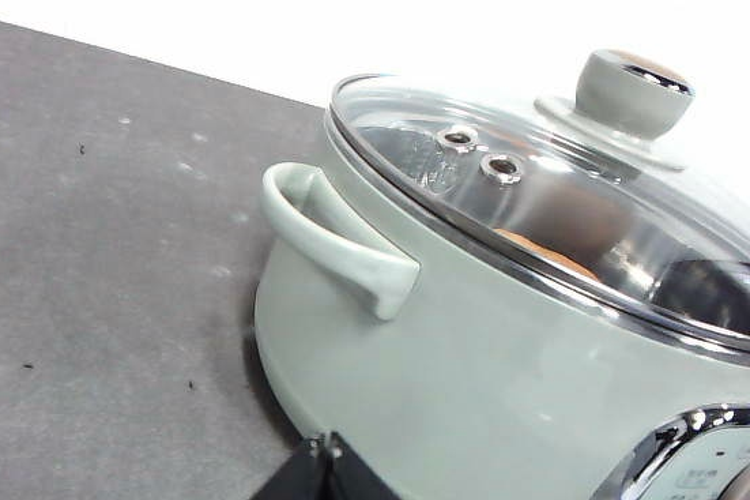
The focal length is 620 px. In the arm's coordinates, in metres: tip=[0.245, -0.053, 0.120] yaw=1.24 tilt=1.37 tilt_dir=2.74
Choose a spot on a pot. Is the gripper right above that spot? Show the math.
Pot: pixel (502, 293)
Going straight down, the gripper lands: below the picture
Error right in the picture ≈ 0.056 m
Error up in the picture ≈ 0.076 m
Picture right, in the arm's axes = (cos(yaw), sin(yaw)) = (cos(1.24), sin(1.24)) = (0.325, 0.946)
Picture up, in the arm's axes = (-sin(yaw), cos(yaw)) = (-0.946, 0.325)
Move = error right · picture right + error up · picture up = 0.056 · (0.325, 0.946) + 0.076 · (-0.946, 0.325) = (-0.054, 0.078) m
Goal = tip + move = (0.245, -0.053) + (-0.054, 0.078) = (0.191, 0.025) m
Distance to move = √((-0.054)² + 0.078²) = 0.095 m
Lined up (within 0.02 m)? 0.095 ≥ 0.02, so no
